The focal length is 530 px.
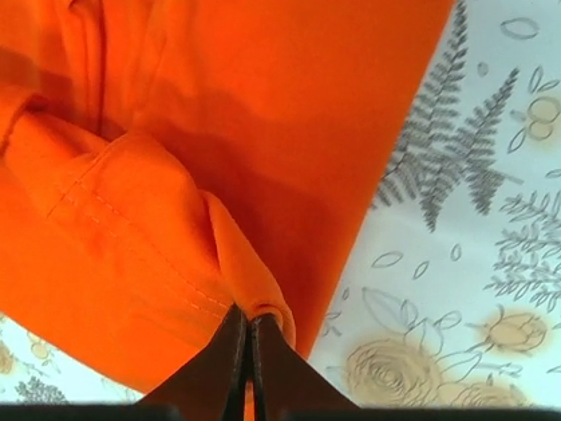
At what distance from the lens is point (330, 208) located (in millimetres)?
202

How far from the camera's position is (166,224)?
0.525 ft

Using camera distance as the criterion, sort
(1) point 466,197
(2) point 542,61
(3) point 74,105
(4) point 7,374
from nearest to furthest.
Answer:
(2) point 542,61 → (1) point 466,197 → (3) point 74,105 → (4) point 7,374

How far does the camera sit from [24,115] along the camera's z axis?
0.604 feet

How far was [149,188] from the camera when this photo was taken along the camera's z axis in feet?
0.535

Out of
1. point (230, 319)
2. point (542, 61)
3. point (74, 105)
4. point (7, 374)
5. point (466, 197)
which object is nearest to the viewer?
point (230, 319)

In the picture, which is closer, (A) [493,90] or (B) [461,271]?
(A) [493,90]

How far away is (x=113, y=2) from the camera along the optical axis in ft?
0.667

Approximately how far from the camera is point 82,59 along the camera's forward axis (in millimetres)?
213

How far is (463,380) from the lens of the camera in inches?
8.52

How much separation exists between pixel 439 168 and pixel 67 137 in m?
0.131

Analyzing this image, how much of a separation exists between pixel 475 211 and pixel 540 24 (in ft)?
0.206

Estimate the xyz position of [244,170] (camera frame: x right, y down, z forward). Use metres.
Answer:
(-0.014, -0.015, 0.205)

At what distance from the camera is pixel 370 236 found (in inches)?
8.24

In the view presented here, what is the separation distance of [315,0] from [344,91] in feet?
0.102

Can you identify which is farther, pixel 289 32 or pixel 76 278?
pixel 76 278

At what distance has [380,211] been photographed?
0.204 m

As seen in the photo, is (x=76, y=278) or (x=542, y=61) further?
(x=76, y=278)

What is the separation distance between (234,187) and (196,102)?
35 millimetres

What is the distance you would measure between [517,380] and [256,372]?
157mm

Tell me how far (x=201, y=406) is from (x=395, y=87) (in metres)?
0.137

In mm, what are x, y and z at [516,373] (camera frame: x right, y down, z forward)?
(93, 64, 208)

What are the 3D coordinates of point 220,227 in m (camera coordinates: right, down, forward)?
(-0.018, 0.005, 0.157)
